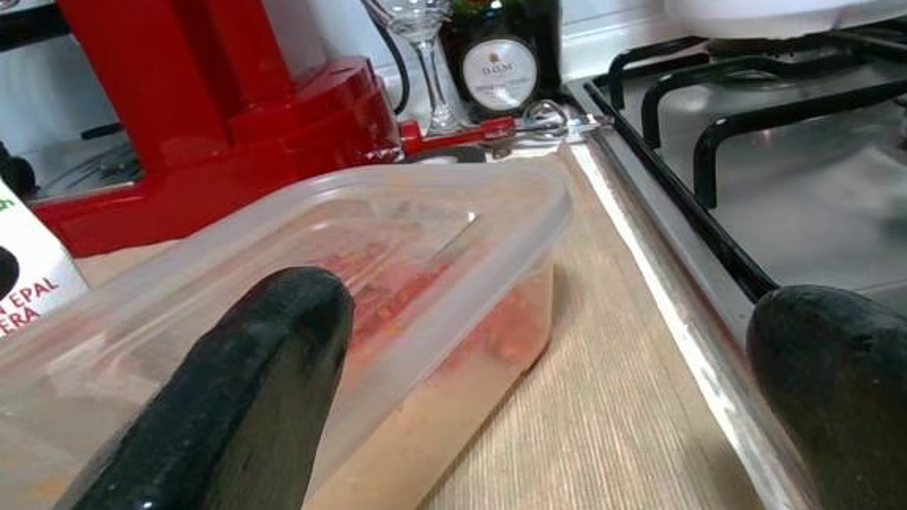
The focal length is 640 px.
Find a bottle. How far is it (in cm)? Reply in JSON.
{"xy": [500, 38], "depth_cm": 47.7}
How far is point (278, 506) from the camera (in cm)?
7.4
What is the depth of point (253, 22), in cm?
41.2
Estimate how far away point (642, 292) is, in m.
0.247
